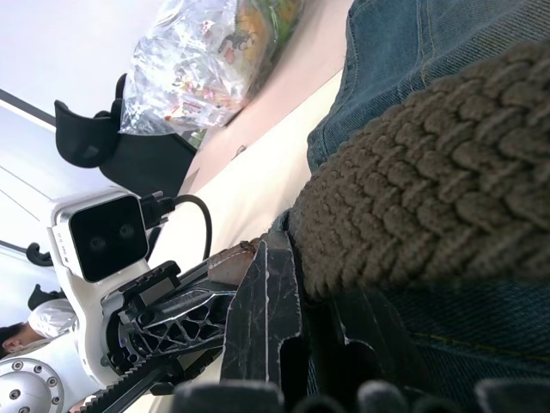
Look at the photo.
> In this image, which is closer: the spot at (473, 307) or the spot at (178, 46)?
The spot at (473, 307).
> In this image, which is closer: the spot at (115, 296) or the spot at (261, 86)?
The spot at (115, 296).
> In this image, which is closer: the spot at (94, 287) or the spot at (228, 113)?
The spot at (94, 287).
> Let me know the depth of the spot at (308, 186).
Around 3.3 in.
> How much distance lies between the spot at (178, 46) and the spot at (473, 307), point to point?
Around 18.5 in.
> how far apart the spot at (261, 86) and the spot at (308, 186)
Around 17.9 in.
